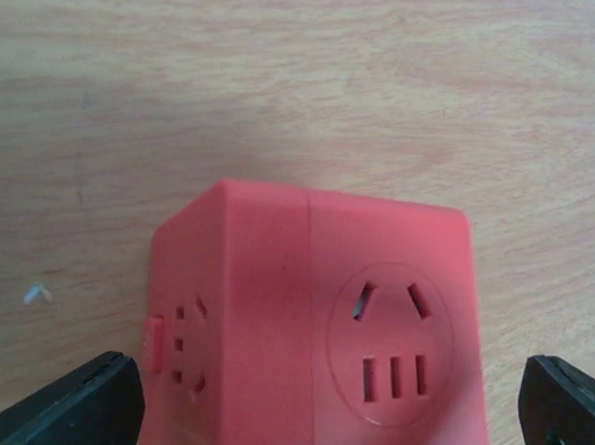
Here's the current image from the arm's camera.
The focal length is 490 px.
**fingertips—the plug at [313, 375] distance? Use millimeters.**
13 mm

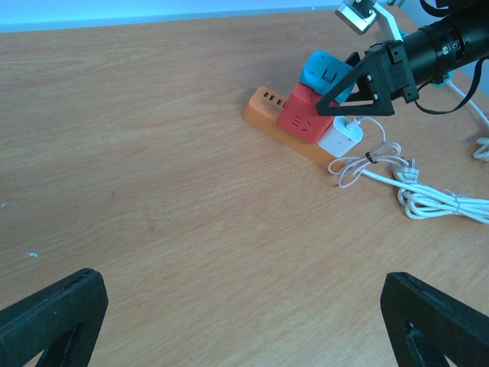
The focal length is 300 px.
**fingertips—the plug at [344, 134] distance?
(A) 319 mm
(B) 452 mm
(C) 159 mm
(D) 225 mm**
A

